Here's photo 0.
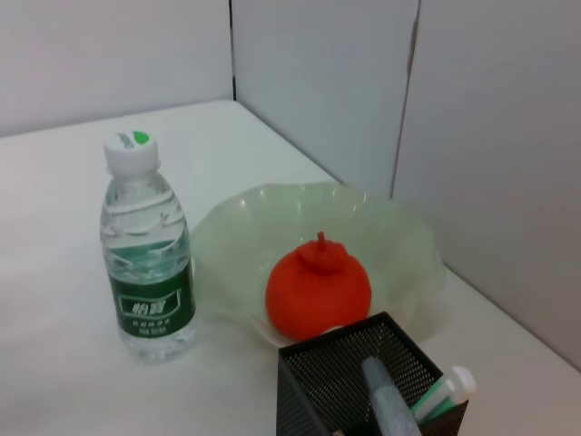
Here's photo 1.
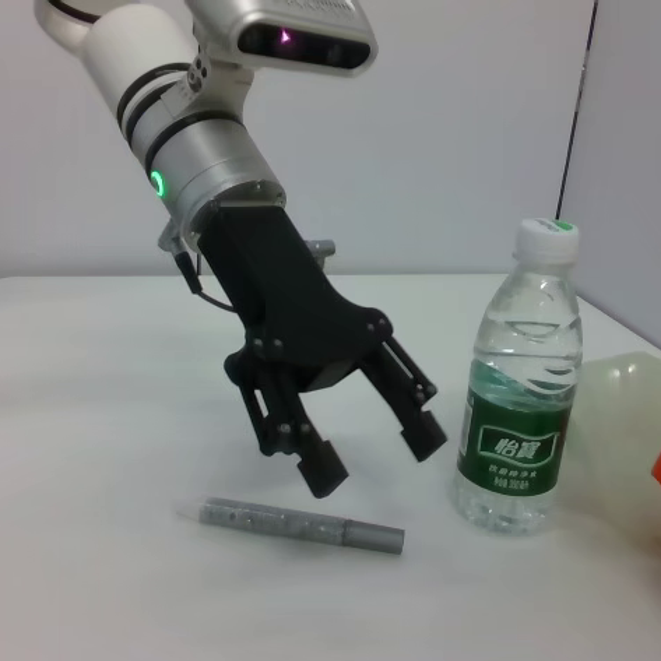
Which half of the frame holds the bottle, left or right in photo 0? left
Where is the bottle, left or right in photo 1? right
